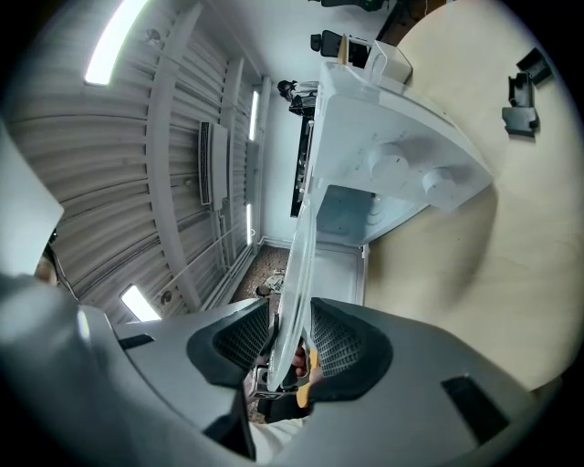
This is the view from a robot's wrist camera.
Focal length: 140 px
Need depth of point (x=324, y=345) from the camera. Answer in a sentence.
In this image, the depth of point (x=324, y=345) is roughly 0.08 meters.
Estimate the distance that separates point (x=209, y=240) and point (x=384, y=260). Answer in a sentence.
Point (x=209, y=240) and point (x=384, y=260) are 3.58 meters apart.
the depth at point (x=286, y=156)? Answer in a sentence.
The depth of point (x=286, y=156) is 3.92 meters.
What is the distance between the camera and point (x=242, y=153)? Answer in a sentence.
Seen from the camera, point (x=242, y=153) lies at a depth of 3.52 meters.
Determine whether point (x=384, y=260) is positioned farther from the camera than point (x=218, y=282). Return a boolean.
false
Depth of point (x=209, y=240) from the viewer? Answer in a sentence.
From the lens, point (x=209, y=240) is about 3.05 meters away.
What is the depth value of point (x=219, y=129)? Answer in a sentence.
The depth of point (x=219, y=129) is 2.10 meters.
